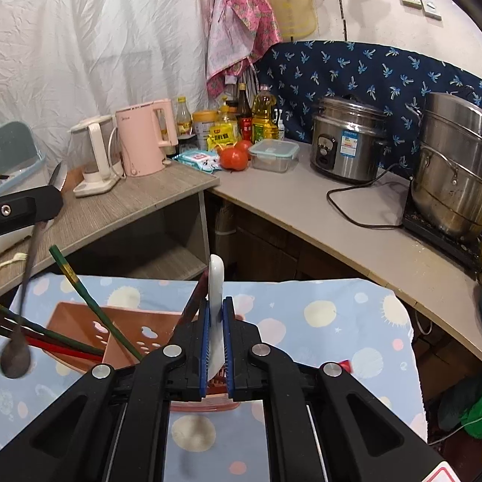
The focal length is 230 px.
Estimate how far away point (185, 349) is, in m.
0.083
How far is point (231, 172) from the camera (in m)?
0.712
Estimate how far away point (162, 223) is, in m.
0.998
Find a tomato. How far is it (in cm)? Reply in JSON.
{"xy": [234, 159], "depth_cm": 69.0}
